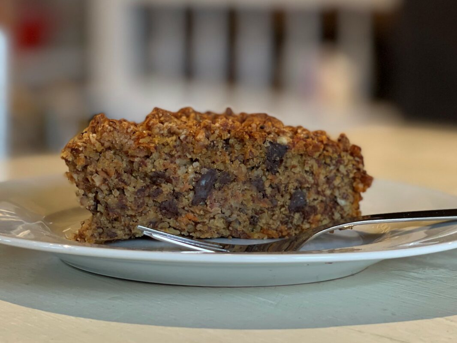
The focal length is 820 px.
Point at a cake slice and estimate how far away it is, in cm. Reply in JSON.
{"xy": [210, 176], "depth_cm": 30.0}
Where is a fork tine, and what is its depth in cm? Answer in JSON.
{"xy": [180, 238], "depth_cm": 27.6}
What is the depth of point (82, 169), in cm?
28.9
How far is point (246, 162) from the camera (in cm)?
30.3
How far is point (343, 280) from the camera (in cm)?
26.4
